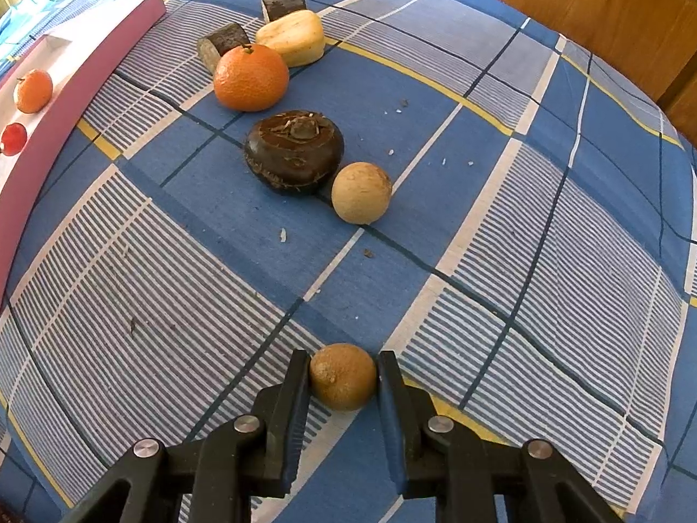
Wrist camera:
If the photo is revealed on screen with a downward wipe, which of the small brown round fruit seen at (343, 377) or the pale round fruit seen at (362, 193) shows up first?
the pale round fruit

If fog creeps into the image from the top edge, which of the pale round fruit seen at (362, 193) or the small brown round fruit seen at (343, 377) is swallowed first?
the pale round fruit

